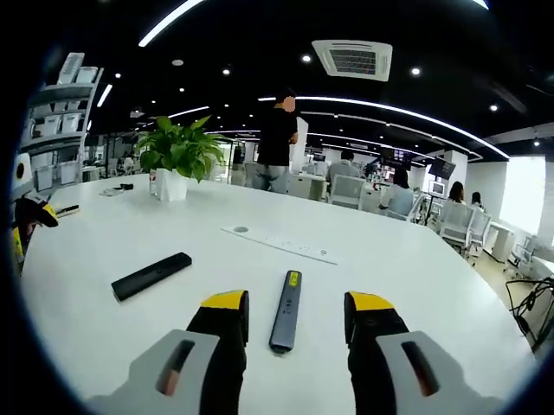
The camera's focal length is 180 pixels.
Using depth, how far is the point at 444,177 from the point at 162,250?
372.4 centimetres
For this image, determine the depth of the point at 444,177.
238.5 centimetres
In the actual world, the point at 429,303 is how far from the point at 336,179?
228.7 centimetres
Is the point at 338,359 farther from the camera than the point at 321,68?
no
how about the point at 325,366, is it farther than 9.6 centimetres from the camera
yes
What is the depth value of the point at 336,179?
239.4 centimetres
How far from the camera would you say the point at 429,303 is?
21.8 centimetres
